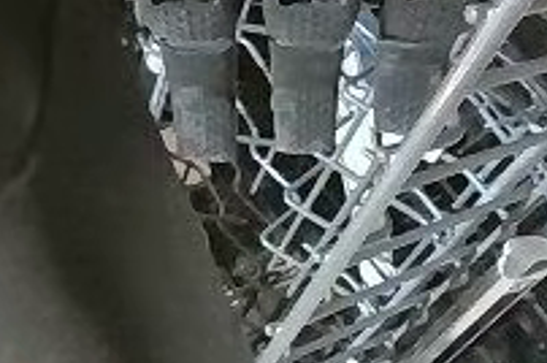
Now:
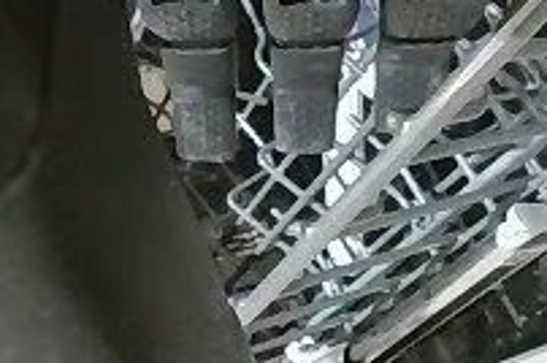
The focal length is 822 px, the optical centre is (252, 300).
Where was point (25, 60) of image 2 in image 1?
on the gripper
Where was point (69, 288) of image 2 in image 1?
on the gripper
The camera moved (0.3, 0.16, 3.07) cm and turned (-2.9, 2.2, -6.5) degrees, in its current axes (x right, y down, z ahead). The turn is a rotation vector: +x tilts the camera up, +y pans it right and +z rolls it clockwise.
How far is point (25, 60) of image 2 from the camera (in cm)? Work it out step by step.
Same point in image 1: it moves with the camera, so can't triangulate
Depth by eye ≈ 5.7 cm
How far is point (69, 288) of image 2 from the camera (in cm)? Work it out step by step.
Same point in image 1: it moves with the camera, so can't triangulate
Depth by eye ≈ 6.5 cm
